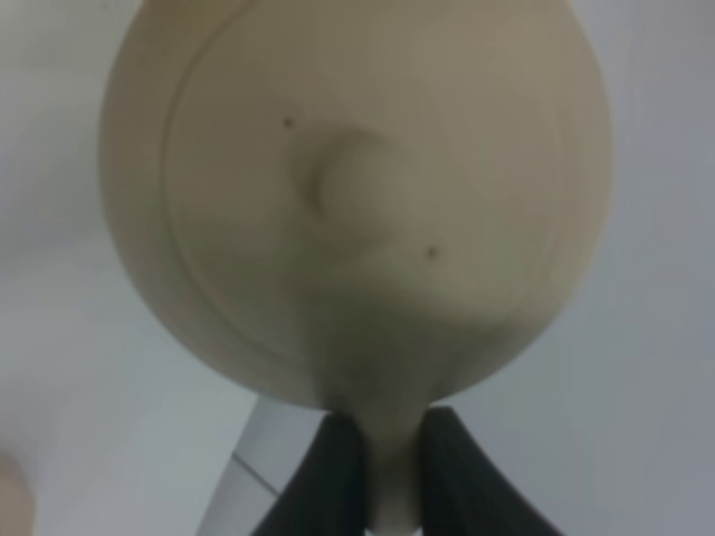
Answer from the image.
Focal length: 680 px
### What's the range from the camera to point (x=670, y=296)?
Somewhere near 0.350 metres.

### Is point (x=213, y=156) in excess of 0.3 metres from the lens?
no

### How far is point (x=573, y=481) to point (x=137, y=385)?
Around 0.247 metres, point to point.

